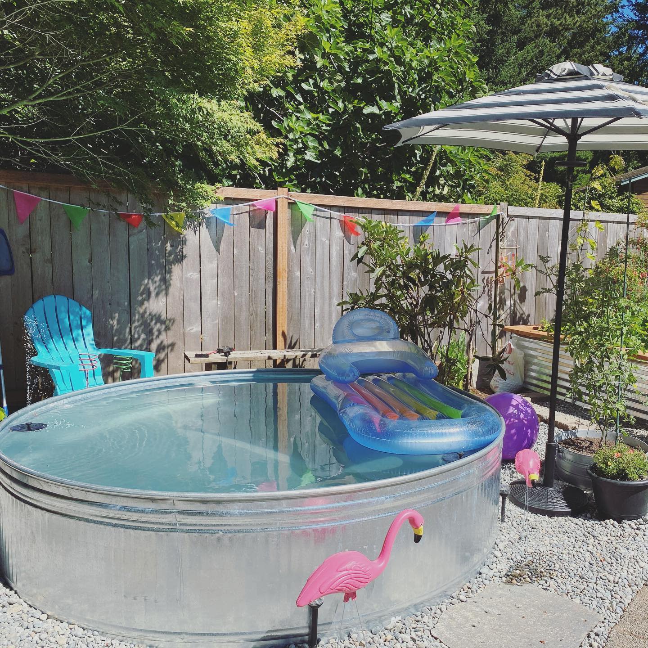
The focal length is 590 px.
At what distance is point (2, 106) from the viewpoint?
13.1 feet

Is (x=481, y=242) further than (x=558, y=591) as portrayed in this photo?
Yes

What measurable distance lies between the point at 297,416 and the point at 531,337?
3.01 meters

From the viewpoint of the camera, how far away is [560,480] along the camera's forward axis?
3752 millimetres

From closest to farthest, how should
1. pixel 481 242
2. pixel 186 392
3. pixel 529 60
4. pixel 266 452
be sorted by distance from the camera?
pixel 266 452 < pixel 186 392 < pixel 481 242 < pixel 529 60

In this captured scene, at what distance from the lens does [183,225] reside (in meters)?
4.87

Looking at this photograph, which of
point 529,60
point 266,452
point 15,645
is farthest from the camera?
point 529,60

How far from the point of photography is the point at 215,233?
16.6 ft

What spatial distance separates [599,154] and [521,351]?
1453 centimetres

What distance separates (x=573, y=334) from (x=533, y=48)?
52.4 feet

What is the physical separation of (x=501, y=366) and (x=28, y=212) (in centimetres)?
426

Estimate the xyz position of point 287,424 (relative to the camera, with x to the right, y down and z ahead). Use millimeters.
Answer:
(-236, 645, 3781)

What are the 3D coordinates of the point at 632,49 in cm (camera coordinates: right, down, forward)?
(1133, -1008, 2153)

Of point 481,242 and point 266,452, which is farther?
point 481,242

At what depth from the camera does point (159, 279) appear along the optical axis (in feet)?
15.9

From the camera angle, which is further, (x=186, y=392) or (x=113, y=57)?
(x=186, y=392)

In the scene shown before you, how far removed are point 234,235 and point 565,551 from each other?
11.6ft

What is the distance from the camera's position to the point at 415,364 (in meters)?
4.05

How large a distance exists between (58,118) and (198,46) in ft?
3.87

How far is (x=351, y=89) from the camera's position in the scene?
22.7 ft

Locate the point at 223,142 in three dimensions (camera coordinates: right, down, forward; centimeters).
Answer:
(-76, -137, 444)

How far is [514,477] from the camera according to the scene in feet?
12.7

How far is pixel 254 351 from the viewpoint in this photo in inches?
206
